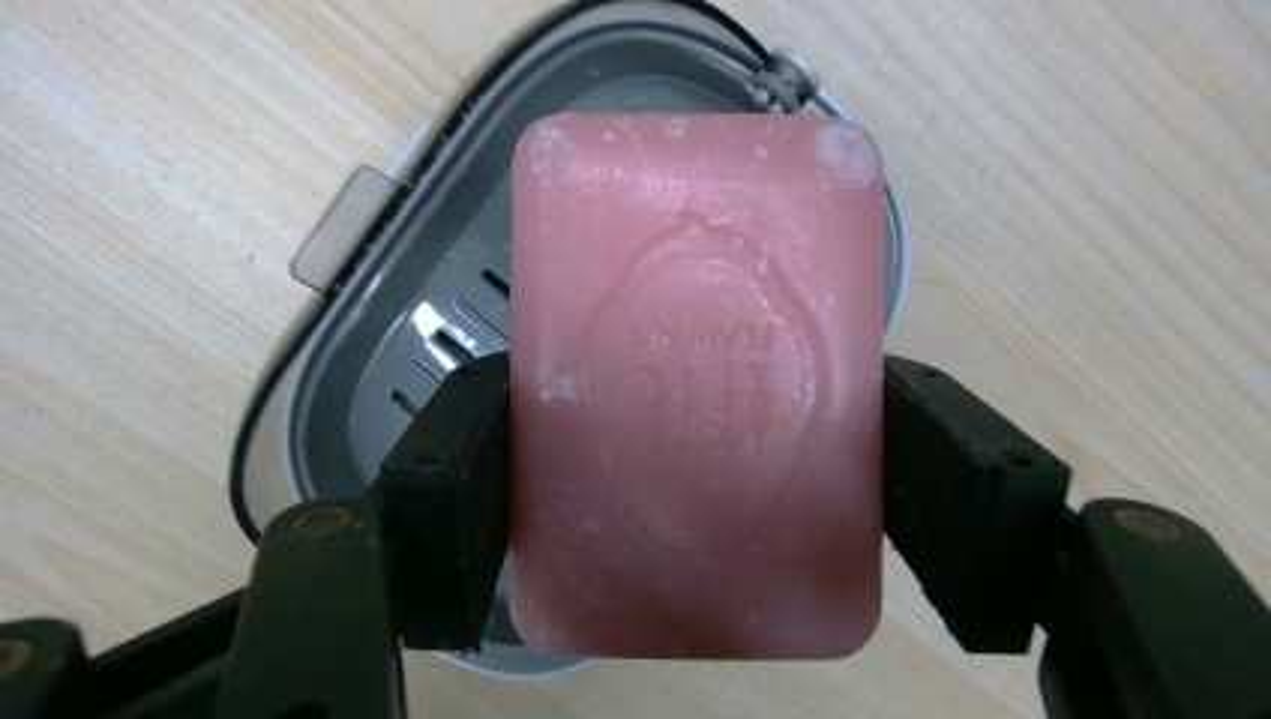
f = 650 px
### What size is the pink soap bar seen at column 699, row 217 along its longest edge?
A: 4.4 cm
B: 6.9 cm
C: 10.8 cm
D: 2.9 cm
B

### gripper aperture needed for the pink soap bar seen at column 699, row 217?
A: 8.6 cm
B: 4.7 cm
B

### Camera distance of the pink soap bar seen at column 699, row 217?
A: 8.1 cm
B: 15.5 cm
A

